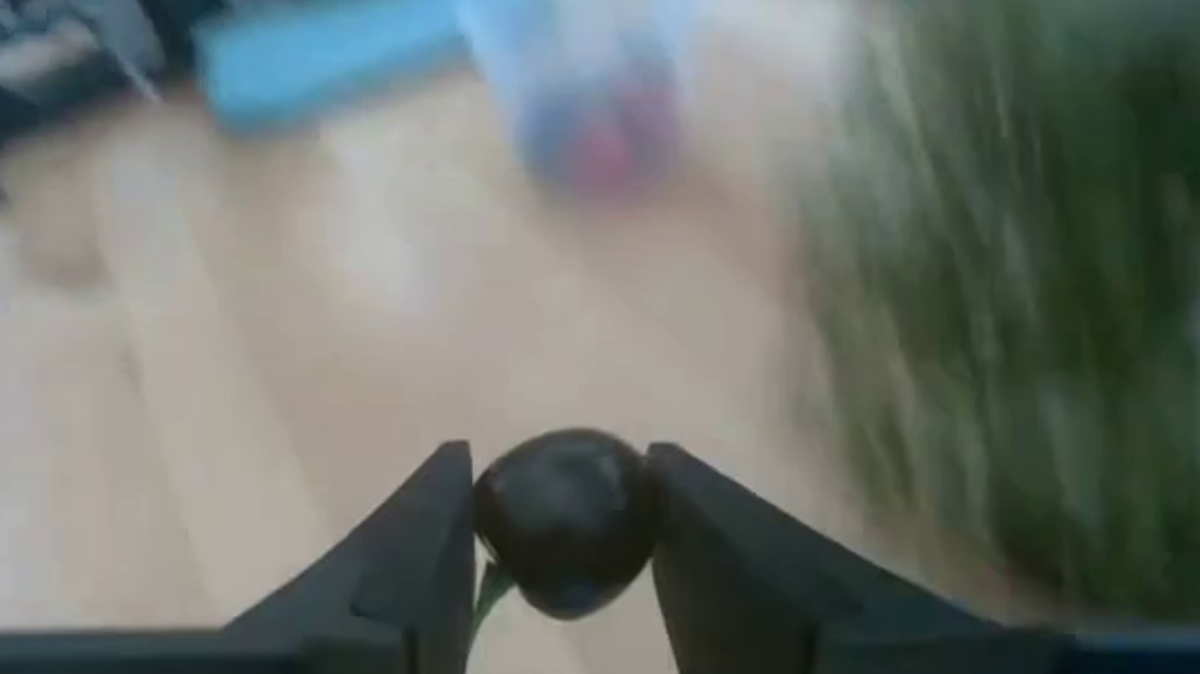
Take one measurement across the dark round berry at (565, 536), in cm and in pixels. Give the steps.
Actual size ≈ 2.8 cm
Edge pixels: (565, 431), (565, 619)
Apparent size = 619 − 431 = 188 px
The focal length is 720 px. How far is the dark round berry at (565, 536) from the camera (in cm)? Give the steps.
Depth = focal length × actual size ÷ apparent size = 720 × 2.8 ÷ 188 = 10.7 cm
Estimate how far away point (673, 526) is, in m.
0.091
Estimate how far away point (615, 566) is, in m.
0.101
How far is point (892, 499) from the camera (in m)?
0.225
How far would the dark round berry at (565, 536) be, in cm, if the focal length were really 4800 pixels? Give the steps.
Depth = focal length × actual size ÷ apparent size = 4800 × 2.8 ÷ 188 = 71.5 cm
